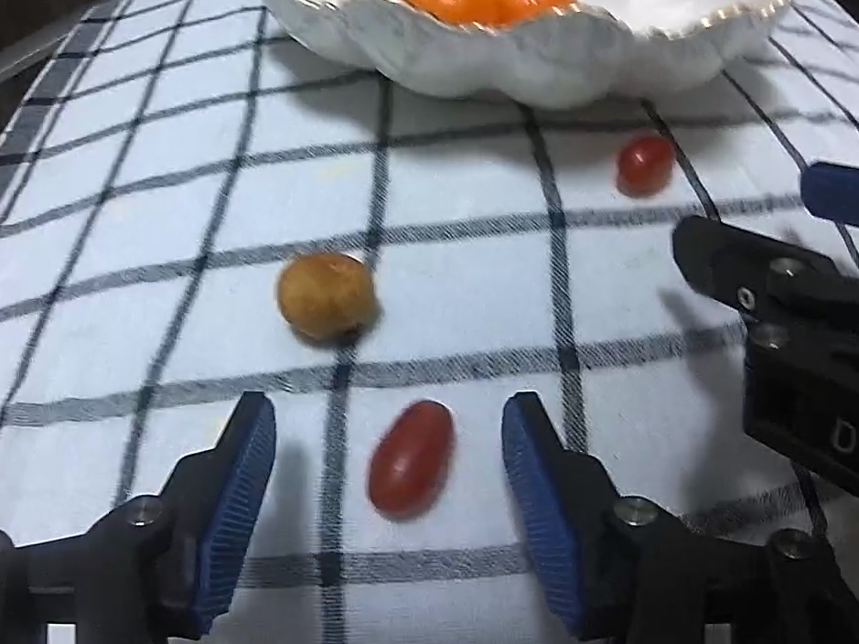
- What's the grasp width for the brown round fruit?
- About 2.8 centimeters.
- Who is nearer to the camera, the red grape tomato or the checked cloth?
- The red grape tomato.
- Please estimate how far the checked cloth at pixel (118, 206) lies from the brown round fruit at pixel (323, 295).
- About 12.1 centimeters.
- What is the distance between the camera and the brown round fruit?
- About 15.1 centimeters.
